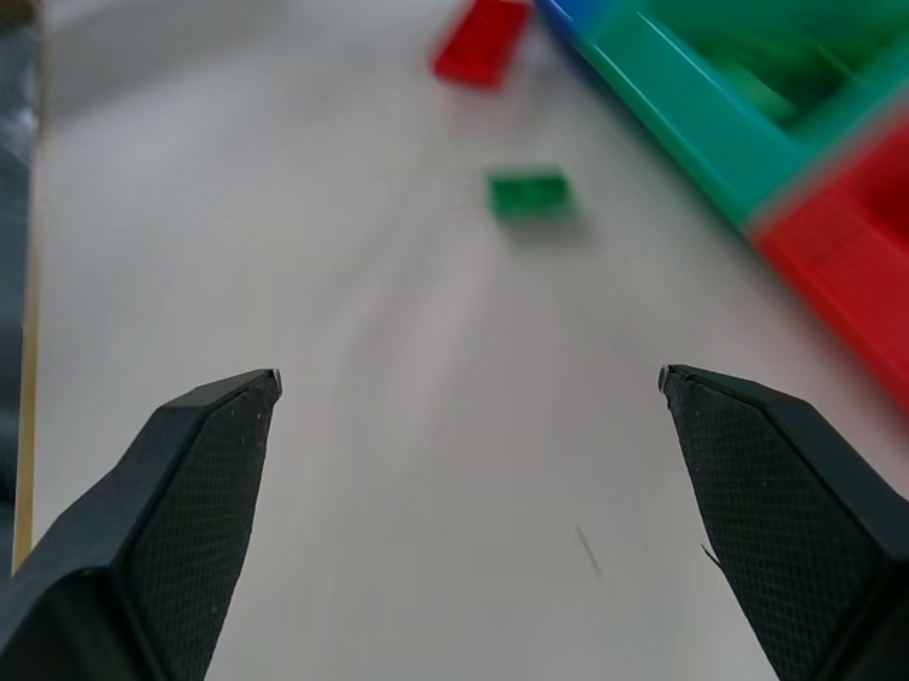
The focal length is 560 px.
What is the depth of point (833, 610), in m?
0.061
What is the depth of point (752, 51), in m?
0.243
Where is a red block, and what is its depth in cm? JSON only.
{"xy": [475, 57], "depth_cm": 26.7}
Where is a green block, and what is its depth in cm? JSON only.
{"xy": [521, 195], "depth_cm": 21.9}
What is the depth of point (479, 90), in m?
0.275
